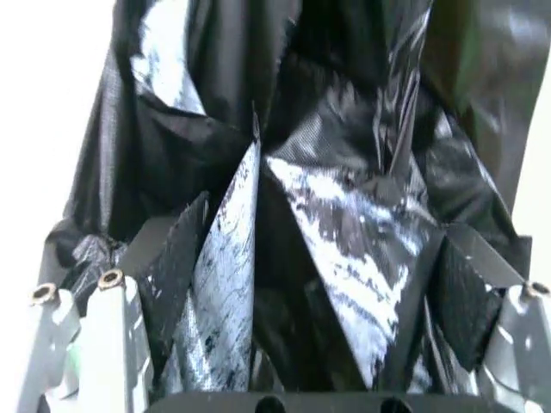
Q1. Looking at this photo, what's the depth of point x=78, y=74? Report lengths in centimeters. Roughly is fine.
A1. 18

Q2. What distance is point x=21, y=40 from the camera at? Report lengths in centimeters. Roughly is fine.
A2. 17

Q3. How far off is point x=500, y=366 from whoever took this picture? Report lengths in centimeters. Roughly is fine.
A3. 7

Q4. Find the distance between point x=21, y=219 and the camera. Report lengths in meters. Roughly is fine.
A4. 0.19

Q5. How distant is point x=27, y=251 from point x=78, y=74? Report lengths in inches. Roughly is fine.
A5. 4

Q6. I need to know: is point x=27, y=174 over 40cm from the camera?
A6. No

